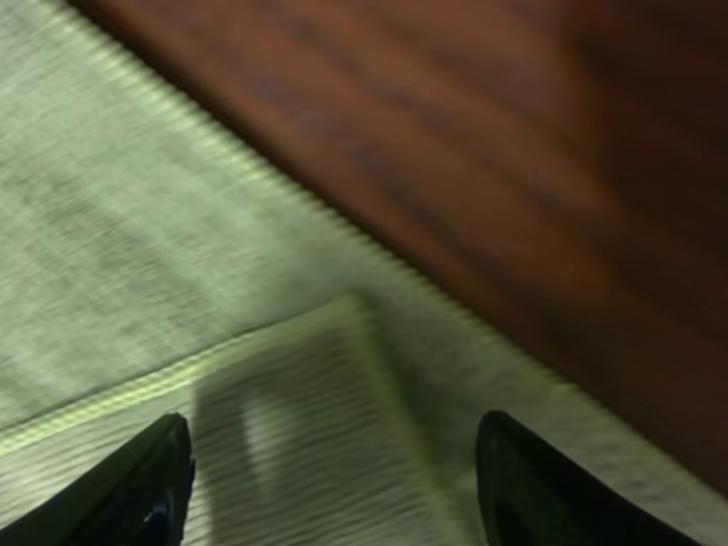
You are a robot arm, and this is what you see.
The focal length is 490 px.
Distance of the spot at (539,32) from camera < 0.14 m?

Yes

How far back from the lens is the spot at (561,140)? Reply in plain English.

About 0.105 m from the camera.

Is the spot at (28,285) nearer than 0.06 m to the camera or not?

No

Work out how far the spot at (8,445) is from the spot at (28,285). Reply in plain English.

About 0.038 m.

